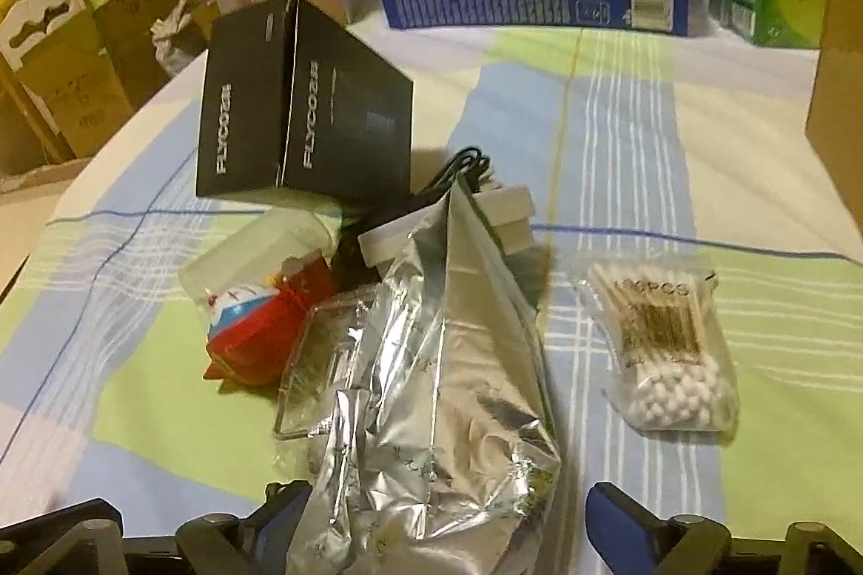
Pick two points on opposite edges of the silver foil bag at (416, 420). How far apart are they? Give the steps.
True size ~ 5.9 cm
Endpoints: (336, 396), (560, 463)
Size in the image = sqrt((560 - 336)**2 + (463 - 396)**2) = 234 px
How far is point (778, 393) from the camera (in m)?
0.201
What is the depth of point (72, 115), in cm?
96.2
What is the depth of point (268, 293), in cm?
22.3
